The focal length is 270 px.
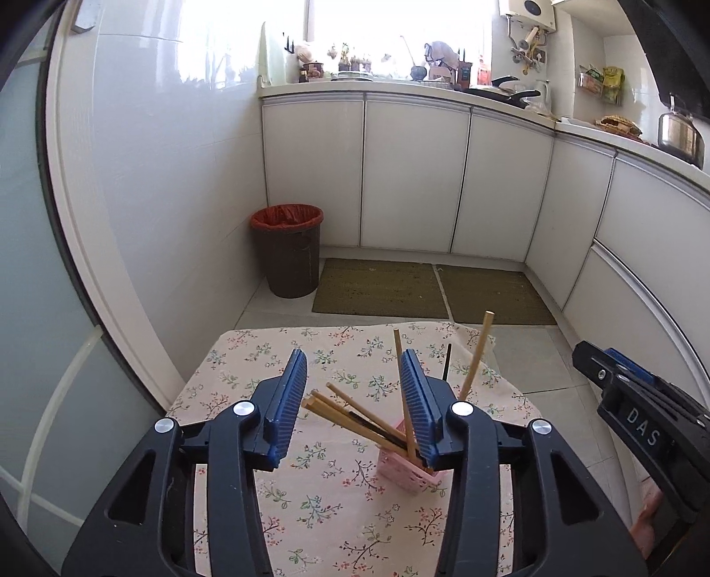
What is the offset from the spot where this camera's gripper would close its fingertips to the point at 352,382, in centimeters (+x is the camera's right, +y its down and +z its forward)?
(-0.4, 11.3, 29.3)

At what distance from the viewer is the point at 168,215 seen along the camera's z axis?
496 mm

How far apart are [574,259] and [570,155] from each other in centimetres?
41.2

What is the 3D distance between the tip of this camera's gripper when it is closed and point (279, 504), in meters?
0.286

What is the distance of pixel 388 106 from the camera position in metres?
0.837

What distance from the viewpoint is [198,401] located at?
375 mm

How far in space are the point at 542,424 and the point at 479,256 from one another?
1261 mm

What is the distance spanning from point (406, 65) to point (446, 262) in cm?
116.9

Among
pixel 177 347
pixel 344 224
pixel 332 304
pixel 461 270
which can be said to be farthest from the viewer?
pixel 461 270

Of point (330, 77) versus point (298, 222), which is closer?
point (298, 222)

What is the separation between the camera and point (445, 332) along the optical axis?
0.500 m

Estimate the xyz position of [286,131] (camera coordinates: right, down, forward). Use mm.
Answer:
(-265, -614, 912)

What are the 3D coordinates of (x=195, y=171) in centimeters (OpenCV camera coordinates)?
(-40.6, -30.3, 56.5)

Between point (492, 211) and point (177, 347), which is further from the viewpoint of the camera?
point (492, 211)

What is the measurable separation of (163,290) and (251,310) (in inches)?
18.45

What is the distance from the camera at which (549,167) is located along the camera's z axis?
0.875 meters

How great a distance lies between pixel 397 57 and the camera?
1130mm

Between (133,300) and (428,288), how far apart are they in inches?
39.99

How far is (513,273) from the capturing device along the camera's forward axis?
1.216 metres

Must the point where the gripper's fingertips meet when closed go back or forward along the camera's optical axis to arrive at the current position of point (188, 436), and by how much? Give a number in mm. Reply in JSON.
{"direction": "back", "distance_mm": 69}

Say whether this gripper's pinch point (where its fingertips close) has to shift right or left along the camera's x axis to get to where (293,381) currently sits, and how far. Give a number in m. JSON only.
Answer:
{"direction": "left", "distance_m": 0.022}

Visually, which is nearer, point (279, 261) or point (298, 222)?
point (279, 261)

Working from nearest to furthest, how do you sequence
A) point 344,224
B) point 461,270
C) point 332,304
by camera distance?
1. point 332,304
2. point 344,224
3. point 461,270

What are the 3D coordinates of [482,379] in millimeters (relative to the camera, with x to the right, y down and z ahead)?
(223, 156, 426)

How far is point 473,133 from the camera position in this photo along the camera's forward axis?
859 mm

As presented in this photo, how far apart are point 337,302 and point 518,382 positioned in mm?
697

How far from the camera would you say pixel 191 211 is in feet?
1.914
